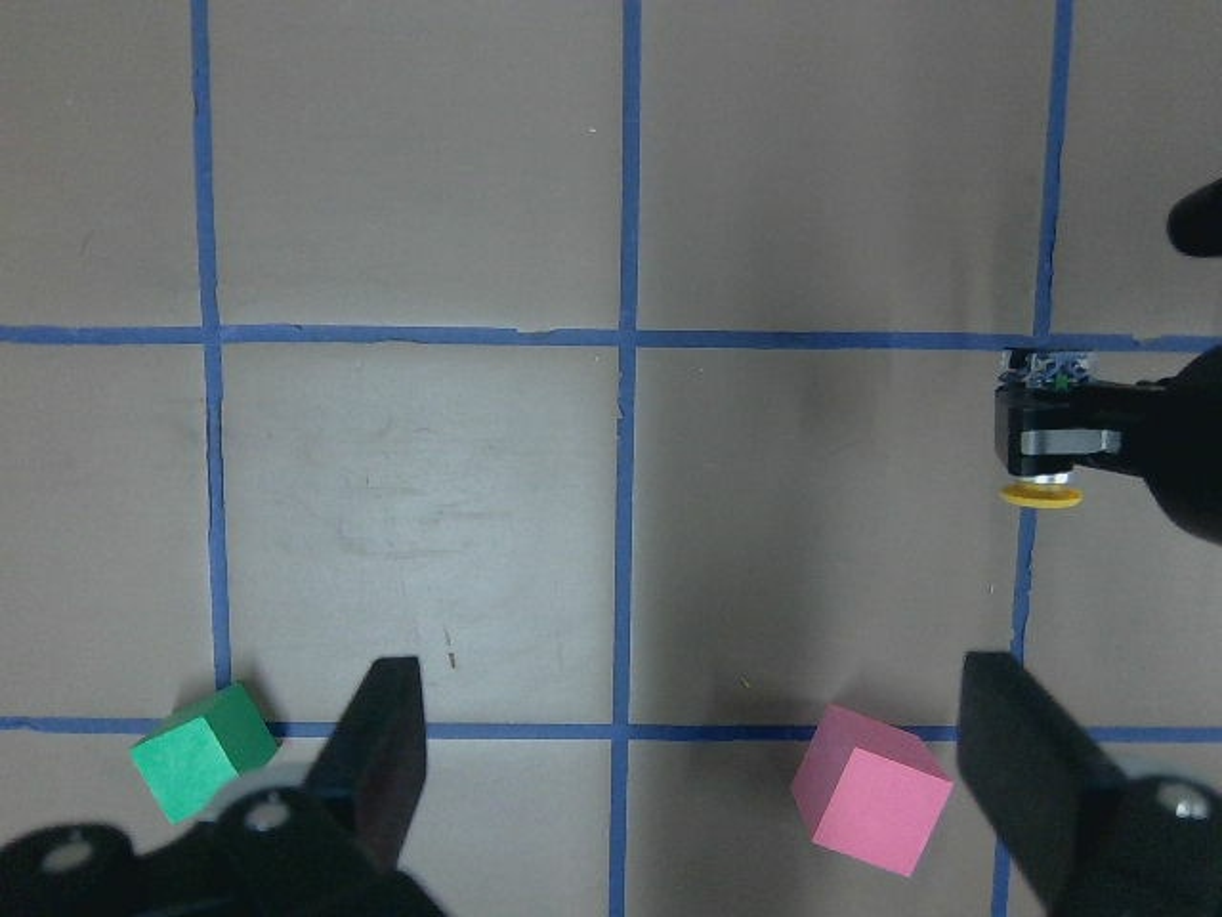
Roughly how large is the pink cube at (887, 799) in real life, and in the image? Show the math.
Actual size ≈ 7.9 cm
Edge pixels: (804, 761), (936, 822)
Size in the image = √((936 − 804)² + (822 − 761)²) = 145 px
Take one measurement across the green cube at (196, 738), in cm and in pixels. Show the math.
Actual size ≈ 4.9 cm
Edge pixels: (178, 711), (225, 782)
Size in the image = √((225 − 178)² + (782 − 711)²) = 85 px
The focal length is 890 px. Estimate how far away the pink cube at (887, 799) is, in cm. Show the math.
Depth = focal length × actual size / size in the image = 890 × 7.9 / 145 = 48.5 cm
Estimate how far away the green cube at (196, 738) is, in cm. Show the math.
Depth = focal length × actual size / size in the image = 890 × 4.9 / 85 = 51.3 cm
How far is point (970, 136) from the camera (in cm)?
49.9
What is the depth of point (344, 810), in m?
0.109
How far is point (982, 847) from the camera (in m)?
0.551
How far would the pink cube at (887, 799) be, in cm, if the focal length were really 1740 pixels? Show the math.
Depth = focal length × actual size / size in the image = 1740 × 7.9 / 145 = 94.8 cm
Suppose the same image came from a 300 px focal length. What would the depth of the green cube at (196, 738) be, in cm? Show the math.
Depth = focal length × actual size / size in the image = 300 × 4.9 / 85 = 17.3 cm
